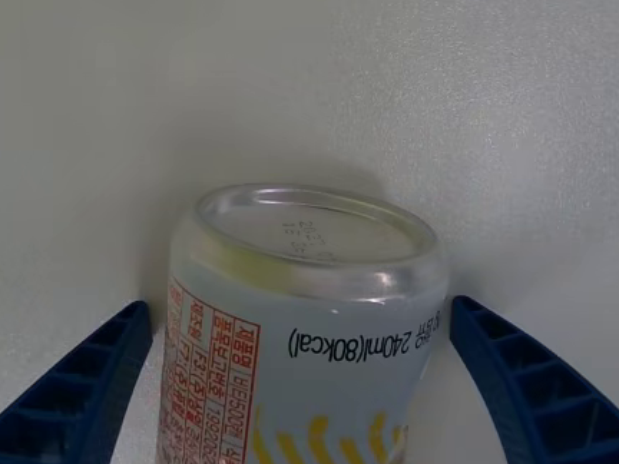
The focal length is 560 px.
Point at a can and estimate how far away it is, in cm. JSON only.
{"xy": [298, 380], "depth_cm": 8.7}
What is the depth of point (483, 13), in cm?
12.4
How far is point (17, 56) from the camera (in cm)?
12.9
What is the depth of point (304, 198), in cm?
12.9
